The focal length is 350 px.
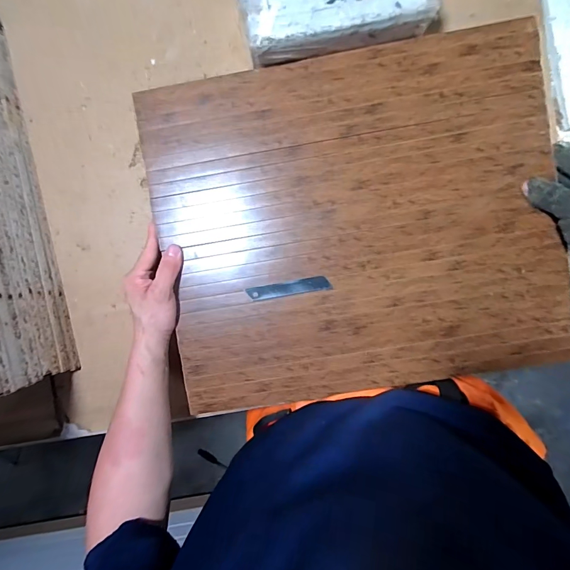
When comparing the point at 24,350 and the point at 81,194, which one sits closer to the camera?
the point at 24,350

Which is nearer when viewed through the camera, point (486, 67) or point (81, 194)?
point (486, 67)

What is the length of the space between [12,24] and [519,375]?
1.677 metres

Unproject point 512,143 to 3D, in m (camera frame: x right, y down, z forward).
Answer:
(0.255, -0.158, 0.405)

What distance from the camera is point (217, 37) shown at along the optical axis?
18.35 inches

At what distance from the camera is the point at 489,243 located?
41.5 cm

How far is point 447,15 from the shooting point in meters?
0.457

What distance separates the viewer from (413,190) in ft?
1.345

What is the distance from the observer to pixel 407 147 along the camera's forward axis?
0.407 meters

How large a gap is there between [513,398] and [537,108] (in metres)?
1.294

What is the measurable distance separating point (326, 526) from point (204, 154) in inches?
15.29

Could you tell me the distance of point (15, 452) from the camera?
4.169ft

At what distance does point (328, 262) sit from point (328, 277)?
0.056 feet

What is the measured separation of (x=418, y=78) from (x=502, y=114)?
0.341ft

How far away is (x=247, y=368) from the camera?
0.422 metres

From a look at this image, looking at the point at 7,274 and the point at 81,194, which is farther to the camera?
the point at 81,194

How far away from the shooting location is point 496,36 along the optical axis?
0.399m

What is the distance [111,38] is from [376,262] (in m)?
0.446

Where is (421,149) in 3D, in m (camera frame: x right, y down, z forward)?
(0.155, -0.154, 0.408)

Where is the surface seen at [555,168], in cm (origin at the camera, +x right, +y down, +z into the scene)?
(30.3, -13.0, 40.6)

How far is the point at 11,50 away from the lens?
0.452 metres
